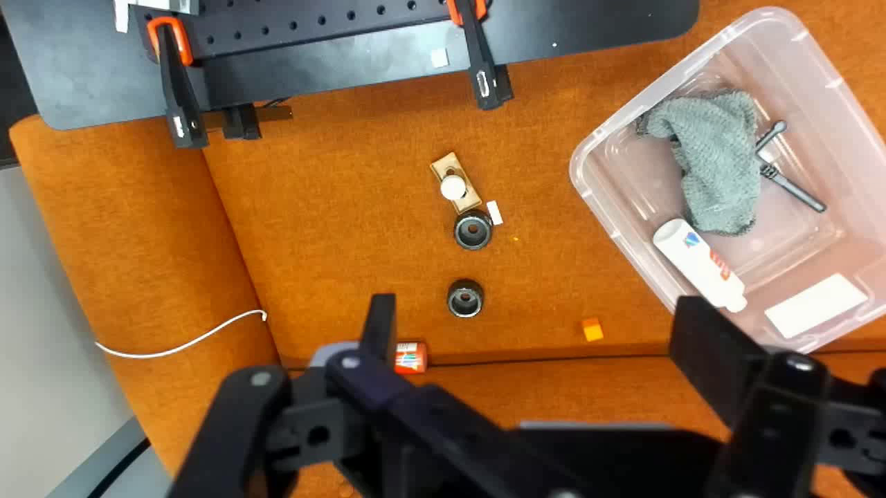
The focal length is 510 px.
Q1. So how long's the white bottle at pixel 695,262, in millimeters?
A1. around 174 mm

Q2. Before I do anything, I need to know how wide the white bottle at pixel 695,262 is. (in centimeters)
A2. About 5.1 cm across.

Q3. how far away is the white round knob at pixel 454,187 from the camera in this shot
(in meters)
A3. Somewhere near 0.743 m.

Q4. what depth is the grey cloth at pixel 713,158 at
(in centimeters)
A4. About 65.5 cm from the camera.

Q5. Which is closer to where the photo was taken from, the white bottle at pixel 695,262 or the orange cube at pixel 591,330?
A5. It's the white bottle.

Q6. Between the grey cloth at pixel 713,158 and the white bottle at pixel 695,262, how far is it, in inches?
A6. 5.9 in or so.

